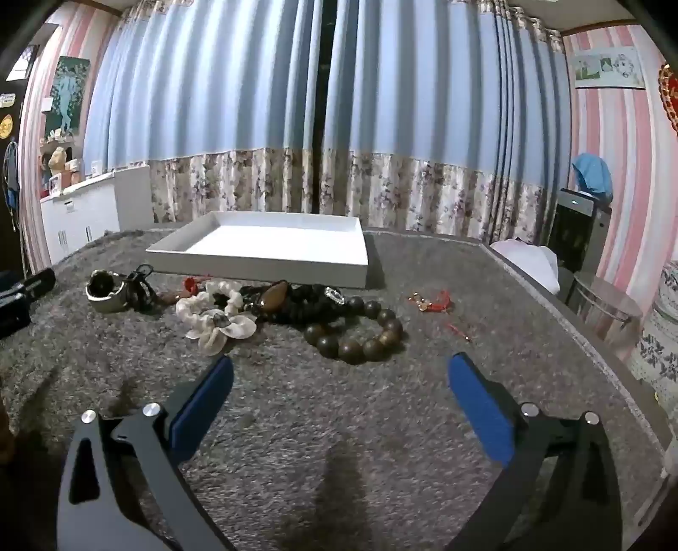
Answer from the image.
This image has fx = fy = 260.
[request] Is the spot at column 353, row 73 less than 2.9 m out from the lens?
(A) No (B) Yes
[reply] (B) Yes
[request] i need the depth for the spot at column 335, row 175
(A) 1.01 m (B) 2.28 m (C) 1.51 m
[reply] (C) 1.51 m
[request] Which sits closer to the camera, the spot at column 340, row 151 or the spot at column 209, row 307, in this frame?
(A) the spot at column 340, row 151 (B) the spot at column 209, row 307
[reply] (B) the spot at column 209, row 307
[request] what depth is the spot at column 288, row 261 at
(A) 0.32 m (B) 0.10 m (C) 0.18 m (D) 0.57 m
[reply] (A) 0.32 m
[request] How far from the camera would you say the spot at column 182, row 168 is?
(A) 1.44 m (B) 2.11 m
[reply] (A) 1.44 m
